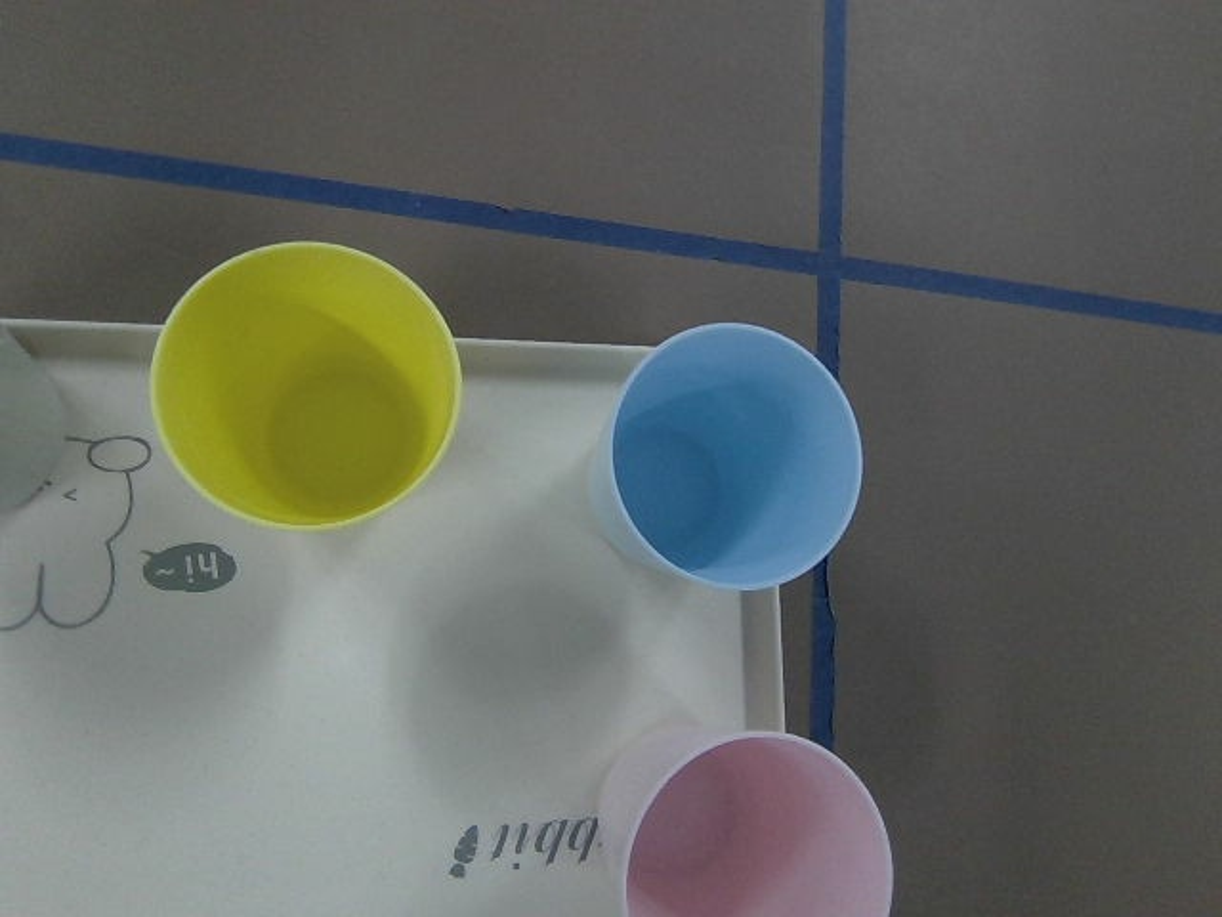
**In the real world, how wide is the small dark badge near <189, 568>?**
1.6 cm

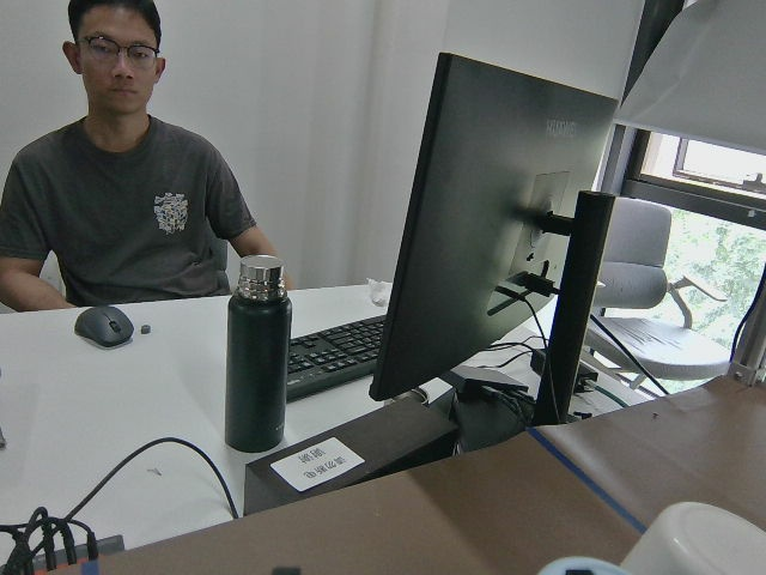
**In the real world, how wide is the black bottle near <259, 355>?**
6.7 cm

